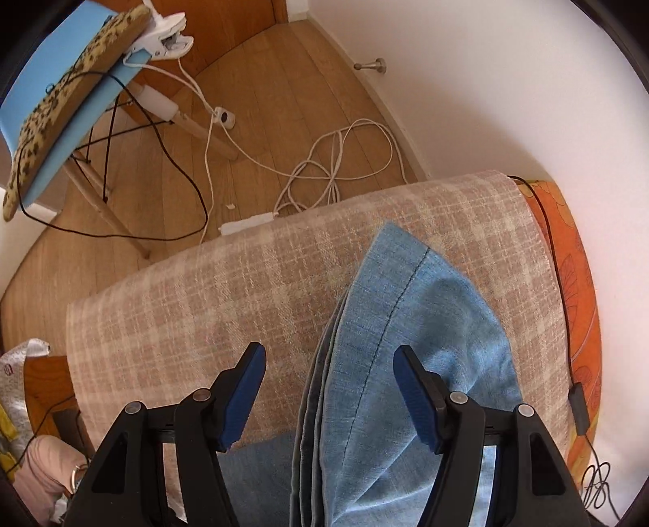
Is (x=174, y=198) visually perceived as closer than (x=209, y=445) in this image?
No

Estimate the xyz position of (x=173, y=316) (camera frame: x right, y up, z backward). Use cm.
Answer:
(-12.7, -3.2, -17.9)

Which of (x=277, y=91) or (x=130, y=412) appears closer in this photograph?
(x=130, y=412)

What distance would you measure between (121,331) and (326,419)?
8.14 inches

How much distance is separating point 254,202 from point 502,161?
596 mm

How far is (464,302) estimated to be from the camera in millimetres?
150

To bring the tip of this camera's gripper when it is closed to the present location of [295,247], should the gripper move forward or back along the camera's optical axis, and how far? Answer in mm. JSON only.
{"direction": "forward", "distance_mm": 57}

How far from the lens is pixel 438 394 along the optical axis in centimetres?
7.3

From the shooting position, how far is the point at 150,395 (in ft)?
0.553

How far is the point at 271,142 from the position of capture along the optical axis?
646 millimetres

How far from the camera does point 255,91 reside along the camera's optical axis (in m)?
0.676

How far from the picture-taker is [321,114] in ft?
2.136

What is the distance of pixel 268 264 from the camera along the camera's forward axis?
184mm

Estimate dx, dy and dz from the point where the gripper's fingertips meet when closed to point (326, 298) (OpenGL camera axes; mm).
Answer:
(-1, 22, -48)

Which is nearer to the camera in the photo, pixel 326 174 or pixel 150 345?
pixel 150 345

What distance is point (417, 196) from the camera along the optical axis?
0.194m

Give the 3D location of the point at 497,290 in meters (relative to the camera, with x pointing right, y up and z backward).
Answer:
(0.140, -0.010, -0.171)

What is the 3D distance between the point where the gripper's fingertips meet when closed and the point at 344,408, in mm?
39

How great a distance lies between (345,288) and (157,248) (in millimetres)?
683

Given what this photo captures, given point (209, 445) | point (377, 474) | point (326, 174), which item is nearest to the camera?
point (209, 445)

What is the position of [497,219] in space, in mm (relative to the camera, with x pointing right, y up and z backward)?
(153, 52, -181)

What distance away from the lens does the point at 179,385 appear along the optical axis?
17.0 cm

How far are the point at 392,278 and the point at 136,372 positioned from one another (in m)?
0.236

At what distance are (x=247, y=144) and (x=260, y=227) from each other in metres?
0.603

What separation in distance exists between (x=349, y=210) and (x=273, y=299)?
0.092 meters

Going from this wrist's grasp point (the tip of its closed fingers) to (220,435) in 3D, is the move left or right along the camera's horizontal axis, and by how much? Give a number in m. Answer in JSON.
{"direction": "left", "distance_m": 0.032}

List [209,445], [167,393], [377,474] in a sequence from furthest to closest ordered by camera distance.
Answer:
1. [167,393]
2. [377,474]
3. [209,445]
